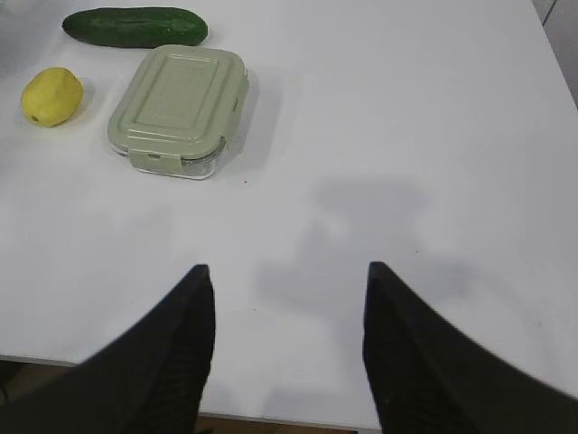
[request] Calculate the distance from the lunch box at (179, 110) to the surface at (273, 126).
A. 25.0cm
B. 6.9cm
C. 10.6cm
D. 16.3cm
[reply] C
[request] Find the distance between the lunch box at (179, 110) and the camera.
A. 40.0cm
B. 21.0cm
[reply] A
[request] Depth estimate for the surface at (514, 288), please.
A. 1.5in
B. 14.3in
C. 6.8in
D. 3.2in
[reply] B
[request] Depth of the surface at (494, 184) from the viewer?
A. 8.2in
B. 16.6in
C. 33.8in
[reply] B
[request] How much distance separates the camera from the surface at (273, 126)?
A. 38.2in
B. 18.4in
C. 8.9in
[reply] B
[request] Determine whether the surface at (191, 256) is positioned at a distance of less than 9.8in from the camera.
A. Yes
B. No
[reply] B
